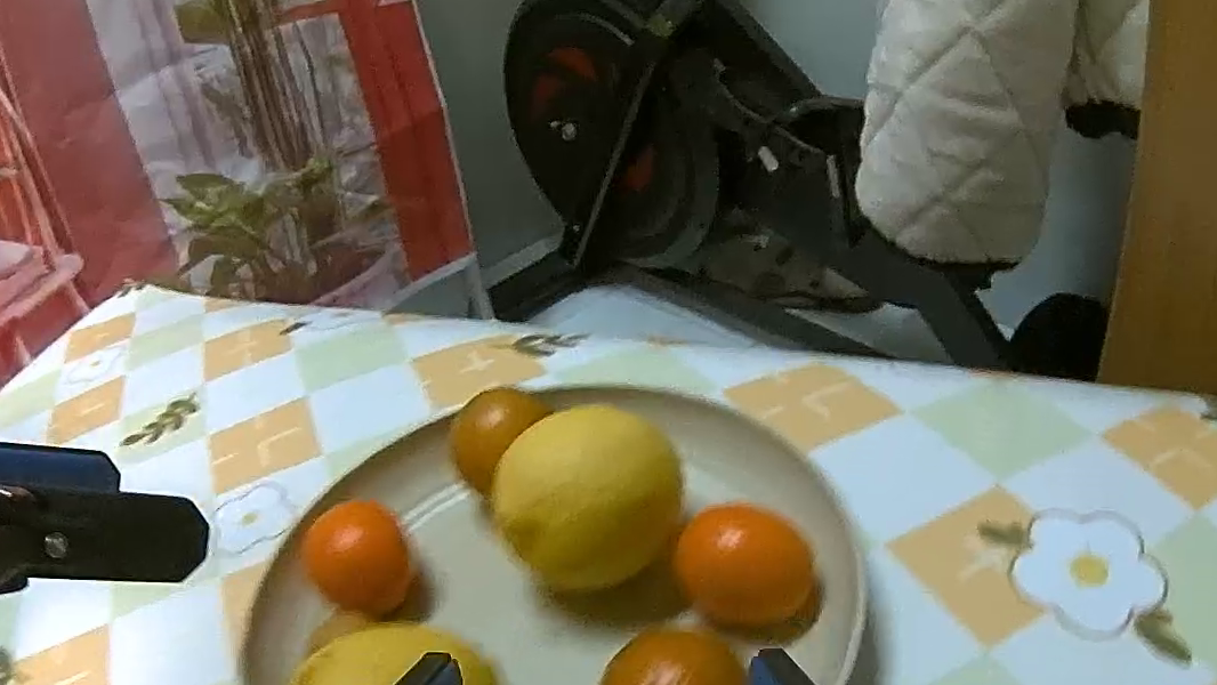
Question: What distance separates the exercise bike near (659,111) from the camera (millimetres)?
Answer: 1083 mm.

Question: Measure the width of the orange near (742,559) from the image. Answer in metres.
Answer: 0.042 m.

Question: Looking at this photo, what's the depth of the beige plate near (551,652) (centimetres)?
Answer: 26.2 cm.

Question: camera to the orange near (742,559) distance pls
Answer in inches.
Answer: 9.5 in.

